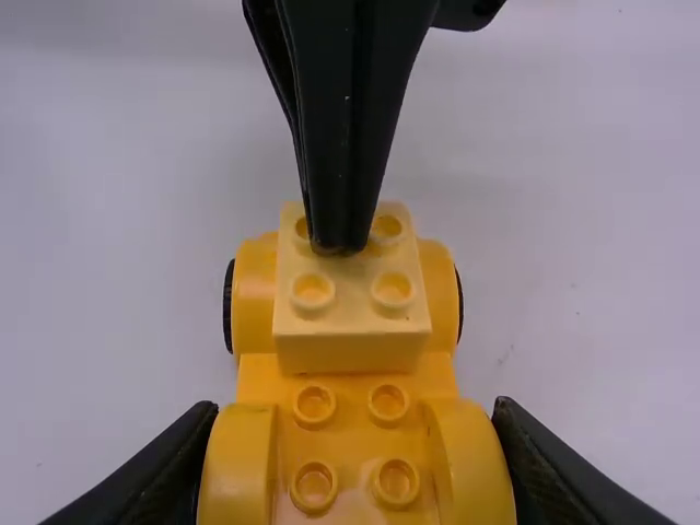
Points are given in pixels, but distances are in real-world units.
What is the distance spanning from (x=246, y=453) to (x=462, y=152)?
0.543ft

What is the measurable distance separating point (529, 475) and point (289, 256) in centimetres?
6.1

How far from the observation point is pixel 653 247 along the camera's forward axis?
0.541ft

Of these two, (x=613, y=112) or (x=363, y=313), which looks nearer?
(x=363, y=313)

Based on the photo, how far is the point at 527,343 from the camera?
133 mm

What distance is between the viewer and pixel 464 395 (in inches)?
4.76

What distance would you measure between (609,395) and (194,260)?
0.137 meters

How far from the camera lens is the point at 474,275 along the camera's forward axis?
0.493 feet

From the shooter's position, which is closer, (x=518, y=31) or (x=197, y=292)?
(x=197, y=292)

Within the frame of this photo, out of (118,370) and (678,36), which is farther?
(678,36)

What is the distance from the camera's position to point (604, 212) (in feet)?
0.579

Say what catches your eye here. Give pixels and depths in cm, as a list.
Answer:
- pale yellow two-by-two-stud block (352, 316): 8.8 cm

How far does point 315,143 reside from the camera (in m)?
0.076

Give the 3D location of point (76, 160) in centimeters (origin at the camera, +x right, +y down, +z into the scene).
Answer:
(-11.5, -4.5, 17.8)

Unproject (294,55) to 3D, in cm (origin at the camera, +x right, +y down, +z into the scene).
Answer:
(-0.9, -3.6, 7.1)

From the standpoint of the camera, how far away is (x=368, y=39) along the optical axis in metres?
0.072

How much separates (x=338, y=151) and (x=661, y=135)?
0.727ft

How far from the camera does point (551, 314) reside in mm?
141
